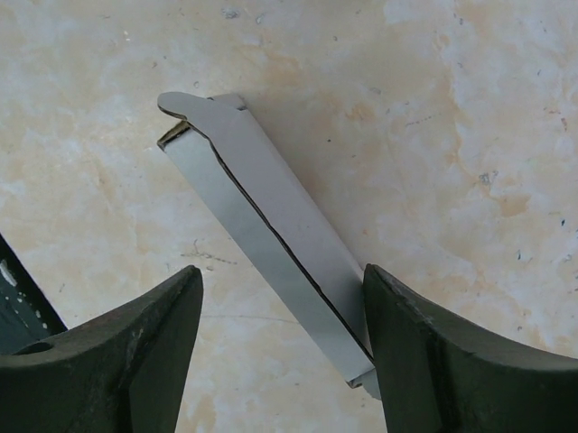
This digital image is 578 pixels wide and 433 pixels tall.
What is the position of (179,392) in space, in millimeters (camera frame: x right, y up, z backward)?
(-33, -52, -115)

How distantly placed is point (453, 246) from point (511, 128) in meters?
0.08

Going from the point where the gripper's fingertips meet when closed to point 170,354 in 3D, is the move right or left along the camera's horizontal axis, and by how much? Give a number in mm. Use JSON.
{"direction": "left", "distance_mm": 30}

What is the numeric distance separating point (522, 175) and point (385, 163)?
0.285 ft

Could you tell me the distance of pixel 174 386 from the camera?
11.3 cm

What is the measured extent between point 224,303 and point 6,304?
0.405 ft

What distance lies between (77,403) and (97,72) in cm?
18.3

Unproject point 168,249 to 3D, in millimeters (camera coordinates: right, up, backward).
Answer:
(-69, -19, -225)

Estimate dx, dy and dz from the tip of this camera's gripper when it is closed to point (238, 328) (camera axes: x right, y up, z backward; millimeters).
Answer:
(-29, -48, -93)

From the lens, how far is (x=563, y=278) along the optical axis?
0.26m

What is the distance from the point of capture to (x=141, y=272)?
0.745ft

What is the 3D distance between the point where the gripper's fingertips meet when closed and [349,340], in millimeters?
35

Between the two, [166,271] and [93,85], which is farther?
[166,271]

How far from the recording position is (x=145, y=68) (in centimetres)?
20.0

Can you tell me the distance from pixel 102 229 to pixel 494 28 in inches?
9.56

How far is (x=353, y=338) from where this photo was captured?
0.14 meters

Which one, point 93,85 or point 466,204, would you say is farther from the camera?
point 466,204

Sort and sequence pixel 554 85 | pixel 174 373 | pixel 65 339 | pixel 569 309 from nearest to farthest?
pixel 65 339, pixel 174 373, pixel 554 85, pixel 569 309

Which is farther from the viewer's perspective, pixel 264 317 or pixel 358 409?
pixel 358 409

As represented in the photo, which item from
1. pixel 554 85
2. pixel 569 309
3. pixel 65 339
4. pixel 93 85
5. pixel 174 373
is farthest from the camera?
pixel 569 309

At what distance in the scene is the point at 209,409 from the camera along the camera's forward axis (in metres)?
0.26

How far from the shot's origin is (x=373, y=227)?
0.23m

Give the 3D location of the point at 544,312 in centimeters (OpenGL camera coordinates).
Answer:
(17.3, -6.5, -26.0)

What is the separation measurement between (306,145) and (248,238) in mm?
99

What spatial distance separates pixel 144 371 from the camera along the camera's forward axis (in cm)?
8.8

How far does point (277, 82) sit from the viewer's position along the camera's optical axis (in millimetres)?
207

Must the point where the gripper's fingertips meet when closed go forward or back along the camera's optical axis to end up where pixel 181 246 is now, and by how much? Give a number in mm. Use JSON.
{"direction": "forward", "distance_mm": 76}
